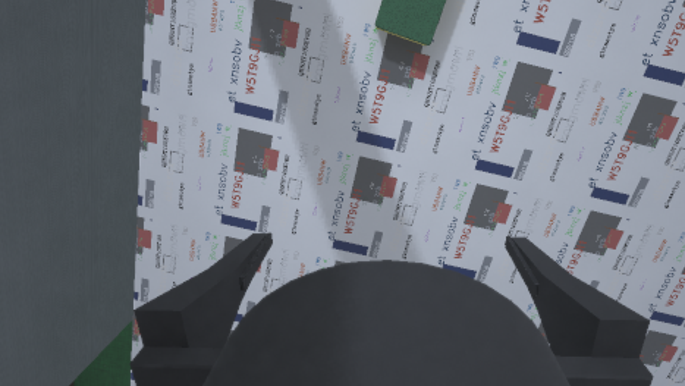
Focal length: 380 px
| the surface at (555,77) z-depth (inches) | 16.3 |
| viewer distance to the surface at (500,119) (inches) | 17.3 |
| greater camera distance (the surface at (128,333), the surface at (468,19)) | surface at (128,333) |
